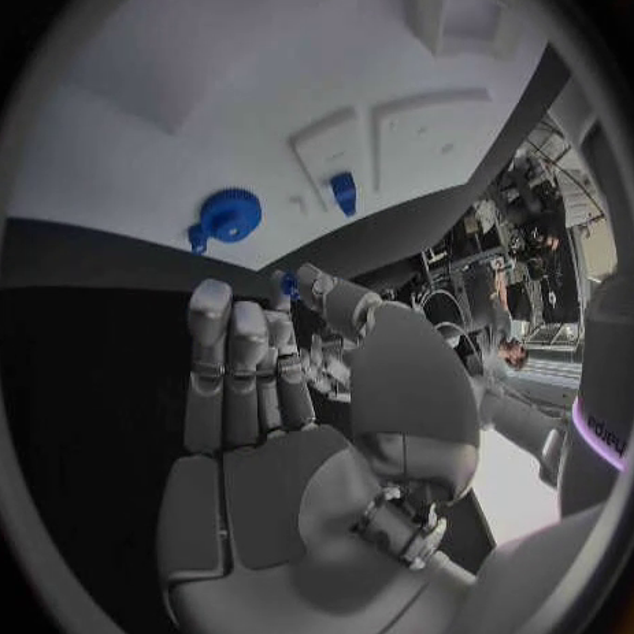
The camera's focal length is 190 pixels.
<question>How far back from the lens is the spot at (438, 188)? Roughly is fine.</question>
<answer>0.22m or so.</answer>
<question>Work out which of the spot at (330, 119) and the spot at (404, 193) is closer to the camera.</question>
<answer>The spot at (330, 119), I think.</answer>
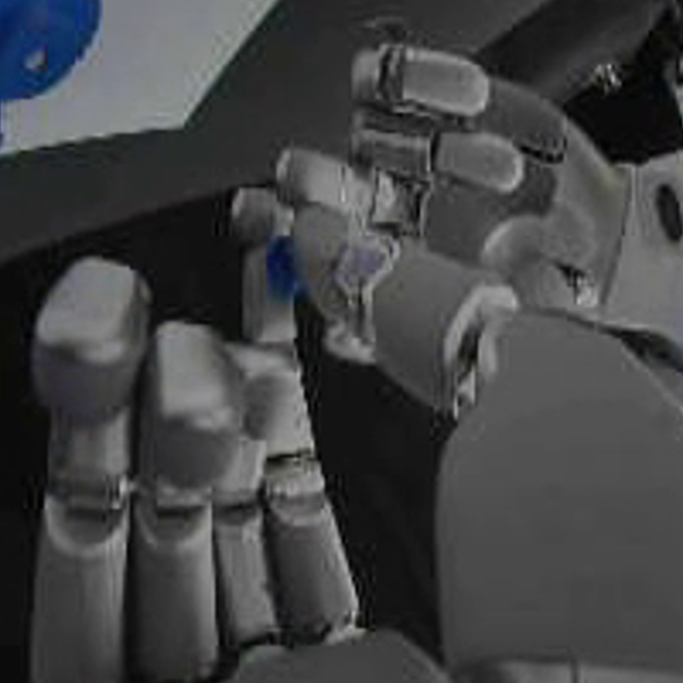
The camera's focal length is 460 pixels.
<question>How far back from the lens is the spot at (90, 141)? Roughly is fine.</question>
<answer>0.27m or so.</answer>
<question>Work out which of the spot at (49, 100) and the spot at (271, 8) is closer to the camera.</question>
<answer>The spot at (49, 100), I think.</answer>
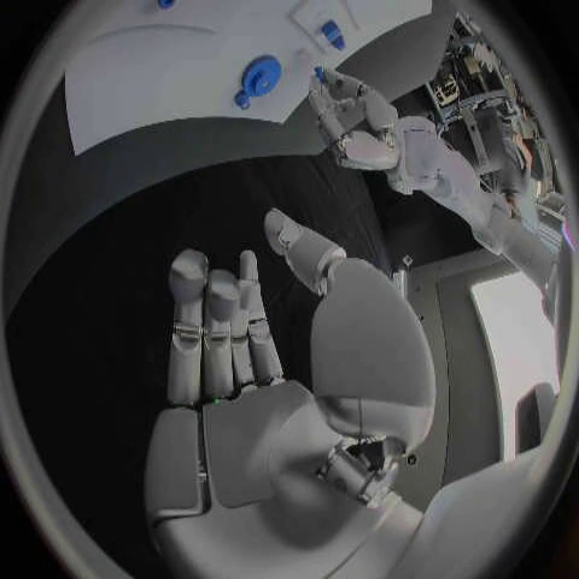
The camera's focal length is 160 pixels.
<question>How far back from the lens is the spot at (179, 163)? Roughly is fine.</question>
<answer>0.23m or so.</answer>
<question>Work out which of the spot at (269, 121) and the spot at (169, 157) is closer to the camera.</question>
<answer>The spot at (169, 157), I think.</answer>
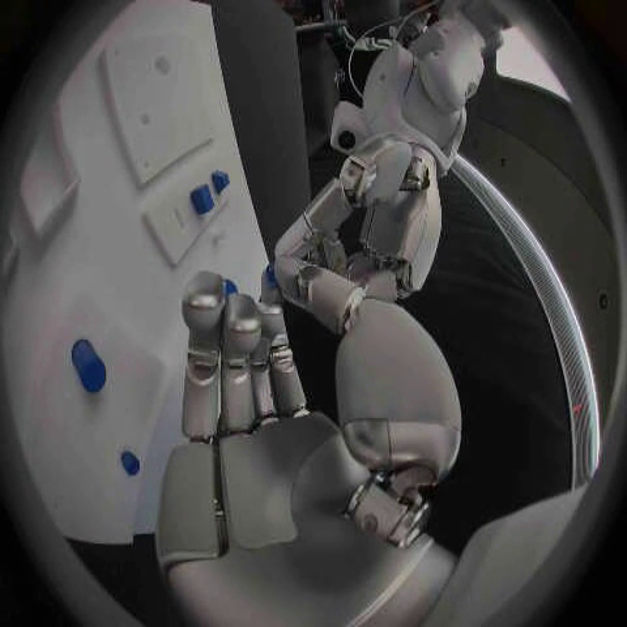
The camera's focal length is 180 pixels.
<question>How far back from the lens is the spot at (196, 201)? Roughly is fine.</question>
<answer>0.14m or so.</answer>
<question>Work out which of the spot at (166, 307) and the spot at (224, 218) is closer to the camera.</question>
<answer>The spot at (166, 307), I think.</answer>
